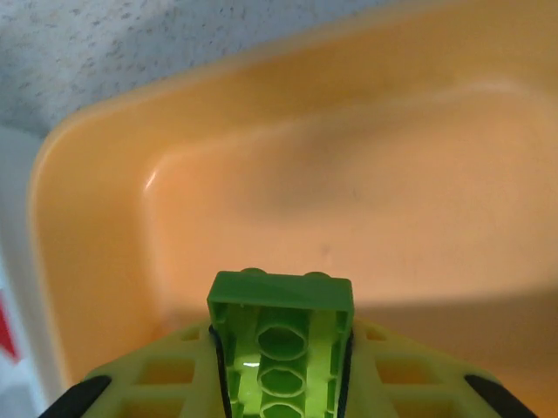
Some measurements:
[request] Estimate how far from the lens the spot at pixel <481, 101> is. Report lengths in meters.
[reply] 0.141 meters.
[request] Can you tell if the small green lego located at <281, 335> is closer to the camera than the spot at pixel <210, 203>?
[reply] yes
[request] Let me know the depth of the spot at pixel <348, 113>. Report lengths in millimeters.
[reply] I'd estimate 159 millimeters.
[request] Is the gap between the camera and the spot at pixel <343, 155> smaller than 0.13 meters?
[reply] no
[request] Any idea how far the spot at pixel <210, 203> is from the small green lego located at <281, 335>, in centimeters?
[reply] 12.5 centimeters or so.
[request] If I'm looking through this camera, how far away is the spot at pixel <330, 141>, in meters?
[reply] Roughly 0.164 meters.
